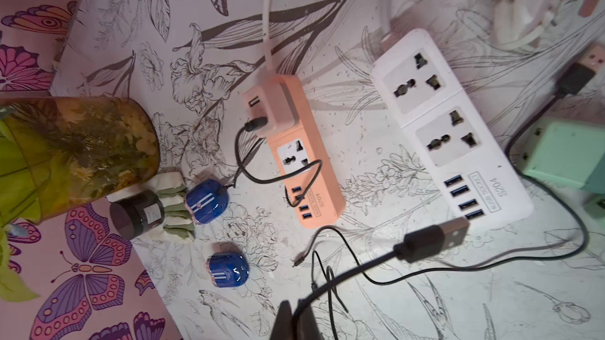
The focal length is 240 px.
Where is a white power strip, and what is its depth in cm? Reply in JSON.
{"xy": [418, 85], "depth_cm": 18.7}
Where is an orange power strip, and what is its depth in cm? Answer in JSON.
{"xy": [296, 146], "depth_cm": 25.4}
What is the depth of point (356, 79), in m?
0.236
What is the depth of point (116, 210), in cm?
41.7
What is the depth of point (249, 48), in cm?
28.1
